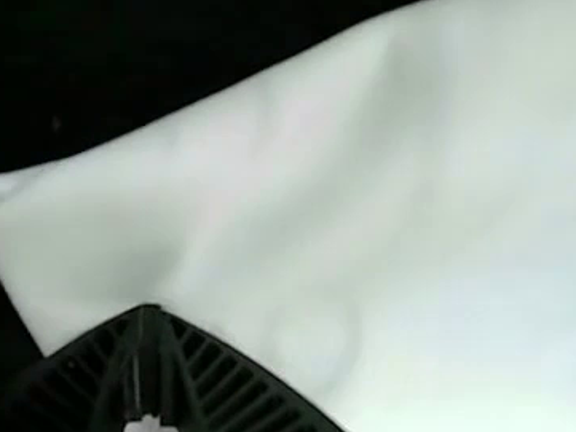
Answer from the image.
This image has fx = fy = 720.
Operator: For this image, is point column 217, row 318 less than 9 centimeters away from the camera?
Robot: no
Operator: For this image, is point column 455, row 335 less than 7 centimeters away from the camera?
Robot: no
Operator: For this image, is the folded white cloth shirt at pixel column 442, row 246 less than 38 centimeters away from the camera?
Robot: yes
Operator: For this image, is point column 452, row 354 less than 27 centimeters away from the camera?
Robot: yes
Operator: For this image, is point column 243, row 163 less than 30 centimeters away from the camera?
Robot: yes
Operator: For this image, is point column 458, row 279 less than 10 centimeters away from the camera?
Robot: no
